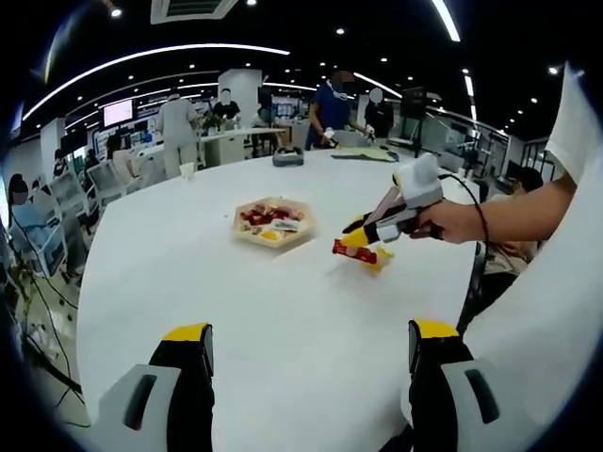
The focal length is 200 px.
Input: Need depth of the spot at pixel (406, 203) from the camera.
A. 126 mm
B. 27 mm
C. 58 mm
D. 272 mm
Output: D
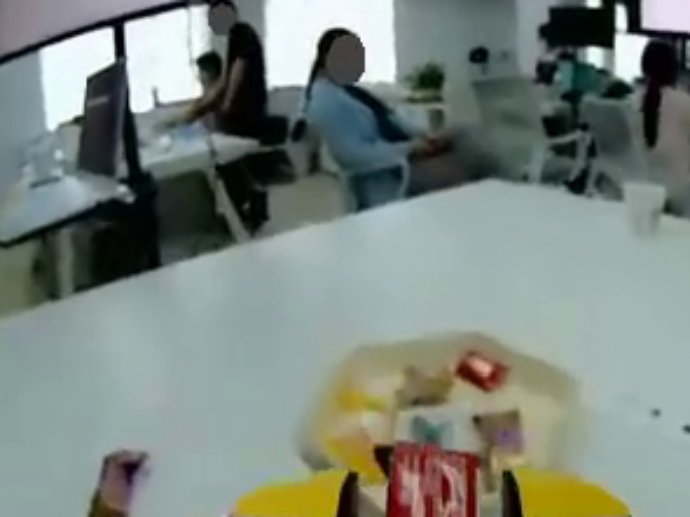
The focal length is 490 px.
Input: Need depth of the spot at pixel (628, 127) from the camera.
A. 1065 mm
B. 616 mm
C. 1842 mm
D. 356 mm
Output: C
